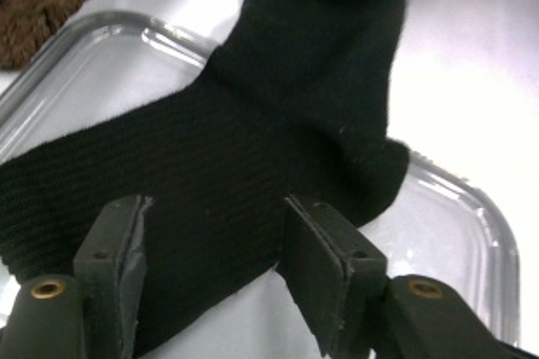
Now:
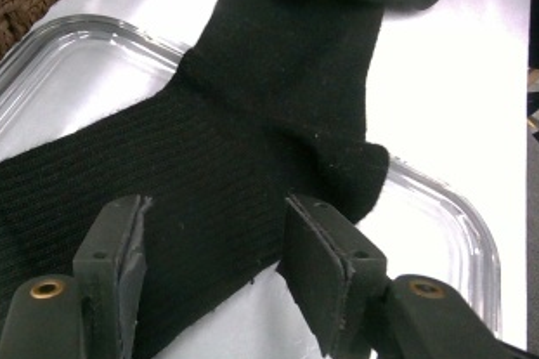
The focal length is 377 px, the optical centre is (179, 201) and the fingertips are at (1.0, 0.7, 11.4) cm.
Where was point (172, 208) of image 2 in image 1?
[194, 197]
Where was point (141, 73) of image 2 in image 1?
[169, 68]
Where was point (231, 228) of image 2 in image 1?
[243, 222]
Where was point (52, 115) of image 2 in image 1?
[86, 105]
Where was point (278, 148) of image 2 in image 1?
[302, 142]
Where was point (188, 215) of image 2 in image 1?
[204, 207]
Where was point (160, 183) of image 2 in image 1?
[188, 171]
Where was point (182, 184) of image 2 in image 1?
[209, 173]
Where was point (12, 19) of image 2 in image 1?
[50, 14]
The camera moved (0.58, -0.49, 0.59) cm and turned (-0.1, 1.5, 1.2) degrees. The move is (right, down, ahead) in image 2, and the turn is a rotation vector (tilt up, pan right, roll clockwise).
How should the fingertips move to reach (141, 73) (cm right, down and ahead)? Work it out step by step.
Match in image 1: (169, 68)
Lens distortion: small
Without the rotation = (169, 68) rotated by (0.1, -1.5, -1.2) degrees = (156, 67)
Shift in x = 156 - 141 = 15 px
Pixels from centre = 156 - 179 = -23 px
Depth = (focal length × move right - pixels from centre × move ahead) / shift = (377 × 0.58 - (-23) × 0.59) / 15 = (218.66 - (-13.57)) / 15 = 232.23 / 15 = 15.5 cm
Right of the camera = (x - centre x) × depth / focal length = (141 - 179) × 15.5 / 377 = -1.6 cm
Down from the camera = (y - centre y) × depth / focal length = (73 - 201) × 15.5 / 377 = -5.3 cm
From the fingertips = (right, down, depth) - fingertips = (-1.6, -5.3, 15.5) - (1.0, 0.7, 11.4) = (-2.6, -6.0, 4.1) cm
Between the fingers? no
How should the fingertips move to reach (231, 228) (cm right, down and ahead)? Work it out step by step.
Match in image 1: (243, 222)
Lens distortion: small
Without the rotation = (243, 222) rotated by (0.1, -1.5, -1.2) degrees = (233, 220)
Shift in y = 220 - 228 = -8 px, too small to triangulate
Estimated depth ≈ 12.5 cm
Right of the camera = (x - centre x) × depth / focal length = (231 - 179) × 12.5 / 377 = 1.7 cm
Down from the camera = (y - centre y) × depth / focal length = (228 - 201) × 12.5 / 377 = 0.9 cm
From the fingertips = (right, down, depth) - fingertips = (1.7, 0.9, 12.5) - (1.0, 0.7, 11.4) = (0.7, 0.2, 1.1) cm
Between the fingers? maybe
